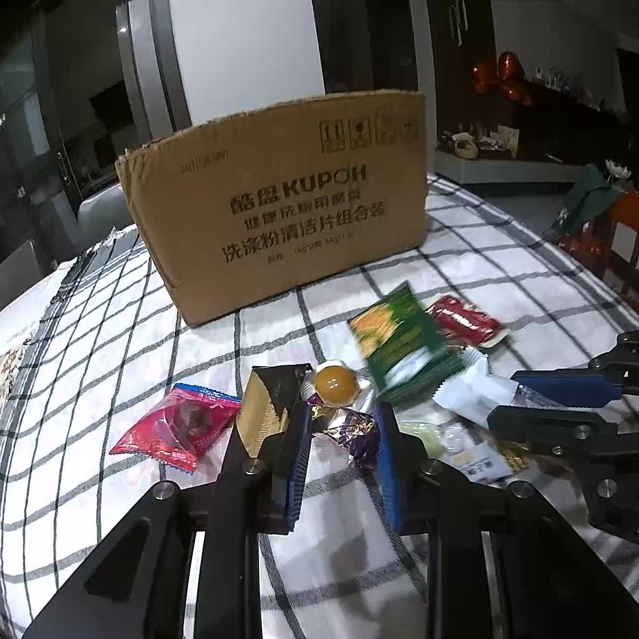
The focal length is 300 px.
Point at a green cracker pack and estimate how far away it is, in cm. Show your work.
Position in the image: (409, 358)
Edges: (369, 369), (434, 324)
Size in pixels = sqrt((434 - 369)**2 + (369 - 324)**2) = 79 px
Real size ~ 4.6 cm
Depth = focal length * real size / size in pixels = 300 * 4.6 / 79 = 17.5 cm
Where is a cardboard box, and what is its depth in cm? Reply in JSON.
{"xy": [248, 207], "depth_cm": 18.9}
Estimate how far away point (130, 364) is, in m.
0.216
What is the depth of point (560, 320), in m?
0.197
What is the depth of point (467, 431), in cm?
14.4
